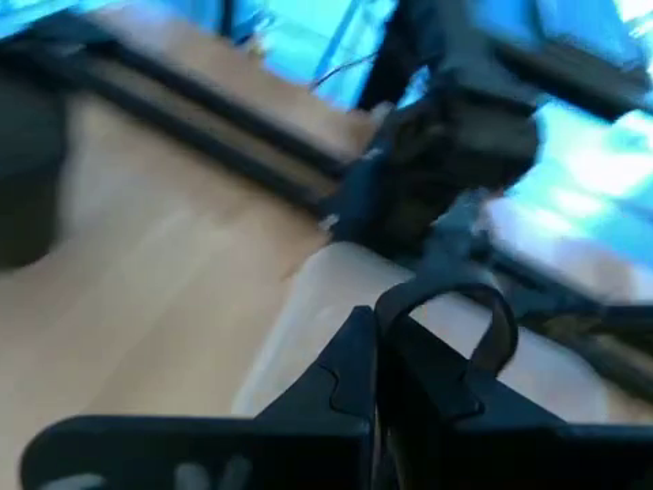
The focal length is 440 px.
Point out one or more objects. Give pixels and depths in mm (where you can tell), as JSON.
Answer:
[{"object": "dark rubber band", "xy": [448, 289]}, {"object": "bin", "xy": [319, 306], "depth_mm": 331}]

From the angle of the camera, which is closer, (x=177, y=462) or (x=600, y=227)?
(x=177, y=462)

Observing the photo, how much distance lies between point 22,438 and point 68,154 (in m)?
0.156

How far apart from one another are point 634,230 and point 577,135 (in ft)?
2.227

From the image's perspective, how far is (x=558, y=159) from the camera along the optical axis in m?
2.221

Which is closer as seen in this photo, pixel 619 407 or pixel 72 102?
pixel 72 102

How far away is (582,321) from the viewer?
333mm

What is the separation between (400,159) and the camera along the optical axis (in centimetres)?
30.9

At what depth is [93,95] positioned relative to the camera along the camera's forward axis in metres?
0.394

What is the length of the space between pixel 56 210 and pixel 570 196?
7.253 ft

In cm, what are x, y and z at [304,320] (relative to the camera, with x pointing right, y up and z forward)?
(-1.6, -5.5, 32.1)

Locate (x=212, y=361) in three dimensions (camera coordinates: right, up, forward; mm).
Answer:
(-74, -76, 284)

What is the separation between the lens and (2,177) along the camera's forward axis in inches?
8.32

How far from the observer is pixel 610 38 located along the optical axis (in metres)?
0.646

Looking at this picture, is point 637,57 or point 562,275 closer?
point 562,275

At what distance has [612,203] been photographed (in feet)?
6.964

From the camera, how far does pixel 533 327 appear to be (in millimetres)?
355

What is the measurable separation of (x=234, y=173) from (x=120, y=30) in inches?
8.88
